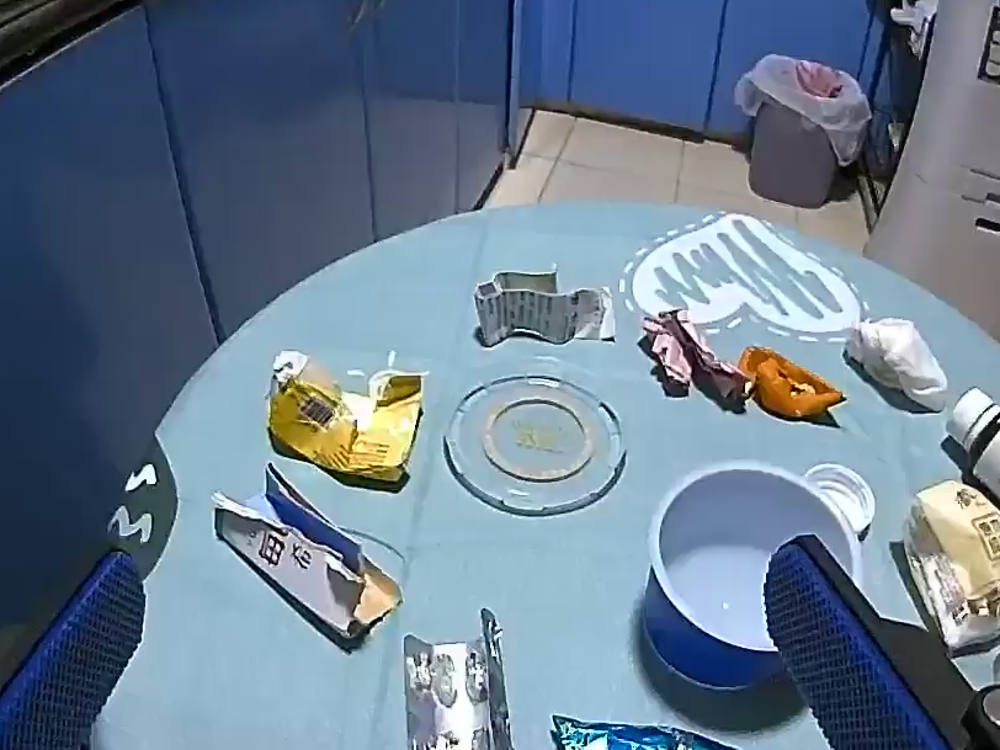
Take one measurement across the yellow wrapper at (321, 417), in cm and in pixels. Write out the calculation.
Physical span: about 7.2 cm
Edge pixels: (267, 408), (415, 434)
Apparent span = sqrt((415 - 267)^2 + (434 - 408)^2) = 150 px
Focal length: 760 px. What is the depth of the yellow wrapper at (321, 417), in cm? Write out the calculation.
Depth = focal length * physical span / apparent span = 760 * 7.2 / 150 = 36.5 cm
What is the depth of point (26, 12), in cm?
39.6
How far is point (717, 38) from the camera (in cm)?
166.9
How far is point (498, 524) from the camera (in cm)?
33.3
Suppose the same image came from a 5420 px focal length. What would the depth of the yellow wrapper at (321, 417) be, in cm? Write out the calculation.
Depth = focal length * physical span / apparent span = 5420 * 7.2 / 150 = 260.2 cm
